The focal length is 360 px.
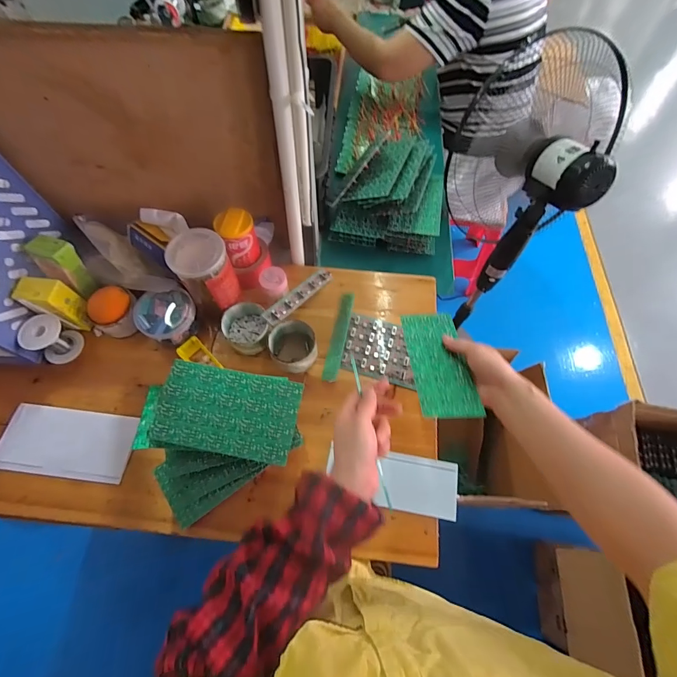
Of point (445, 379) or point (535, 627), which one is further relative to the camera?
point (535, 627)

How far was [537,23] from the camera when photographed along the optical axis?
2.734 ft

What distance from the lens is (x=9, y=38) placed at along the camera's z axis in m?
0.427

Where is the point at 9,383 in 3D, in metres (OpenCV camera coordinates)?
(-0.555, 0.076, 0.603)

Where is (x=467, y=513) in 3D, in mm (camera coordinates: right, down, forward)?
(503, 683, 1390)

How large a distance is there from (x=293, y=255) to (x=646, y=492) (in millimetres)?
620

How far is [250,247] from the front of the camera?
64.7cm

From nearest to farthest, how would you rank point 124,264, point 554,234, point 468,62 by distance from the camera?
point 124,264 < point 468,62 < point 554,234

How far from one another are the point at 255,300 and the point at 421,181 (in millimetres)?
410

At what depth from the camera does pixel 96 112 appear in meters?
0.521

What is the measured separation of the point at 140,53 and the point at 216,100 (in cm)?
9.7

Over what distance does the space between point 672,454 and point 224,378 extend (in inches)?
50.79

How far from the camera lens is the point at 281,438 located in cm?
44.2

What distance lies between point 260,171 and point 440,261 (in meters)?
0.407

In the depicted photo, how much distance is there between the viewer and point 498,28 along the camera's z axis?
2.644ft

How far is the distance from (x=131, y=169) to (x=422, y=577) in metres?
1.614

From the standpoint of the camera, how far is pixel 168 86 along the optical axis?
19.32 inches

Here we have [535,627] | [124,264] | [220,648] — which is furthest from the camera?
[535,627]

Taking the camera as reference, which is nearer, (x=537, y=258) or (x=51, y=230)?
(x=51, y=230)

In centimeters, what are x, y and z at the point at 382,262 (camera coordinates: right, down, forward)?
(9.9, -17.1, 80.0)

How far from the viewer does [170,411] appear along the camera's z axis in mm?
452

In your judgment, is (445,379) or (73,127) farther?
(73,127)

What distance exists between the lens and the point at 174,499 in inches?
20.66
